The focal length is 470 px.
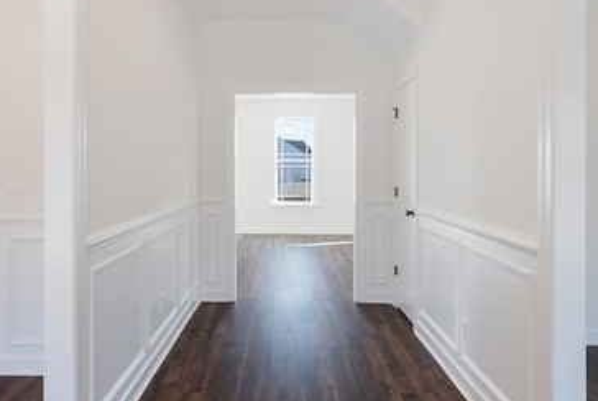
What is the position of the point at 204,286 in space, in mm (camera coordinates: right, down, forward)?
(-968, 865, 4784)

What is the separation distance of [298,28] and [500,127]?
2805 millimetres

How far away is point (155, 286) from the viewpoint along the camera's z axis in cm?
316

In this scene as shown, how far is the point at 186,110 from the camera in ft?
13.8

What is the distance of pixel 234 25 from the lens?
4.63 metres

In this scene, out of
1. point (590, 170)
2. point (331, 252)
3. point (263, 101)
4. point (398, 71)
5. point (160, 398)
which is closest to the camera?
point (160, 398)

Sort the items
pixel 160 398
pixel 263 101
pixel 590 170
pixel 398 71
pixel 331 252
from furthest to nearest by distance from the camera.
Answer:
pixel 263 101 > pixel 331 252 > pixel 398 71 > pixel 590 170 > pixel 160 398

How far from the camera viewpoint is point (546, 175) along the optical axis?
1.97 metres

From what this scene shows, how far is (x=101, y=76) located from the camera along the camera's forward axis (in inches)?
85.3

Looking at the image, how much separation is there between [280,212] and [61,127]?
307 inches

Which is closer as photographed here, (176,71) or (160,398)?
(160,398)

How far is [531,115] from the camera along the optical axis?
2102 mm

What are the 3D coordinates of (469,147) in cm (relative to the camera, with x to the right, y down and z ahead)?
(100, -32, 286)

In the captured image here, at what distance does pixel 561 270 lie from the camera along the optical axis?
1.94 m

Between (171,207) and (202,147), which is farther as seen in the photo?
(202,147)

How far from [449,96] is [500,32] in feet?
2.56

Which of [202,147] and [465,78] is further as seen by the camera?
[202,147]

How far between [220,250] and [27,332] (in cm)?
204

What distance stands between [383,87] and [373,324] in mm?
2275

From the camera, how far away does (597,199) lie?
11.9ft

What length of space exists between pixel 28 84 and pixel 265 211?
6.79 m

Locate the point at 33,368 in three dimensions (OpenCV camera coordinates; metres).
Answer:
(-1.72, 1.08, 3.02)

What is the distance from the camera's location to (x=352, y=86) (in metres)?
4.73
